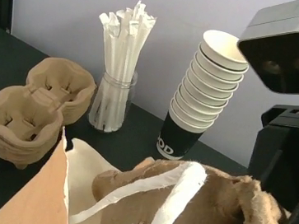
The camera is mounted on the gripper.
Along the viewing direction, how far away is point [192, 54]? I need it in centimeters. 68.7
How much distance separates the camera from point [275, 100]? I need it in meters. 0.672
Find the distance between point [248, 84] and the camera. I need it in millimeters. 676
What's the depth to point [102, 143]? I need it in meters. 0.614
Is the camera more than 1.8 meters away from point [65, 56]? No.
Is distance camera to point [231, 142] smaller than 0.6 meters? No.
